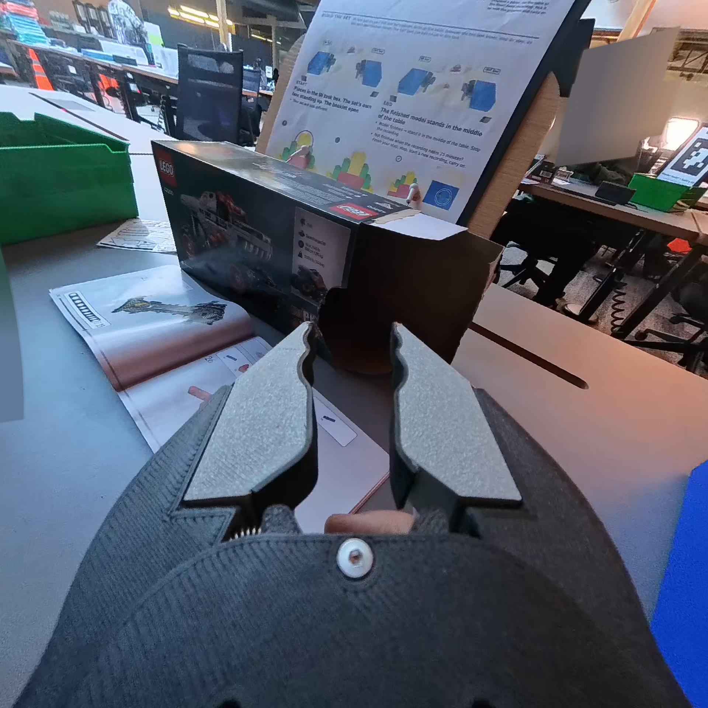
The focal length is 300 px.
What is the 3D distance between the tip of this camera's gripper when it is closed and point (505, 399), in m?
0.228

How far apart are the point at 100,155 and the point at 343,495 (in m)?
0.535

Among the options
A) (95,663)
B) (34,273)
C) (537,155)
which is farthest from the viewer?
(537,155)

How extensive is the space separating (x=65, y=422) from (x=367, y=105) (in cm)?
42.5

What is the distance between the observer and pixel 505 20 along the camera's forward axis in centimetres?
28.9

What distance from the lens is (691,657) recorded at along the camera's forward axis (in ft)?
0.442

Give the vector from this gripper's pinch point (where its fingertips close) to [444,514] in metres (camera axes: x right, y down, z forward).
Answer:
(0.018, 0.046, -0.093)

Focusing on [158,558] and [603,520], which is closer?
[158,558]

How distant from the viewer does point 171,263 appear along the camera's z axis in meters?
0.399

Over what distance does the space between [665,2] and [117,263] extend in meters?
7.431

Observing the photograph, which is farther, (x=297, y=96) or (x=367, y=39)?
(x=297, y=96)

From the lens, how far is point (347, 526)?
14.6cm

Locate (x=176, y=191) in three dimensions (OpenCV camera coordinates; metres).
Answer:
(-0.188, -0.172, 0.314)

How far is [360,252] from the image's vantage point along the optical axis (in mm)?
227

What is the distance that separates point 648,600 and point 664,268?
3.626m

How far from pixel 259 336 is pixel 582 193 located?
1667 millimetres

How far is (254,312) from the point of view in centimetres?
34.0

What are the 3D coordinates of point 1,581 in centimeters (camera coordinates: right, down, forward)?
(-17.6, 11.4, 14.8)

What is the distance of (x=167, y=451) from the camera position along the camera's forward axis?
7.2 centimetres

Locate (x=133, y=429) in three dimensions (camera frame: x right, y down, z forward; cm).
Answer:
(-16.3, 5.5, 21.9)

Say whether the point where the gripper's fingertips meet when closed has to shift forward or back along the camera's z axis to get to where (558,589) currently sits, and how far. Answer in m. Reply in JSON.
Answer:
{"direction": "back", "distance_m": 0.106}

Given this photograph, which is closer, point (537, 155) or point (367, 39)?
point (367, 39)

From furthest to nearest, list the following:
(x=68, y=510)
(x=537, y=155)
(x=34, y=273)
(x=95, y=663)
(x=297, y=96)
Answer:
(x=537, y=155)
(x=297, y=96)
(x=34, y=273)
(x=68, y=510)
(x=95, y=663)

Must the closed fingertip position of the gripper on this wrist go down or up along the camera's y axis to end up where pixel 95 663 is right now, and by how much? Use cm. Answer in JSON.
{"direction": "down", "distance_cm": 5.5}

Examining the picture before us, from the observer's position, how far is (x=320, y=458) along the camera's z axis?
0.224 m

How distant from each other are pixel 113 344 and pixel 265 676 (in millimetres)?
273

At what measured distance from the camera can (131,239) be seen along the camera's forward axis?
0.430 metres
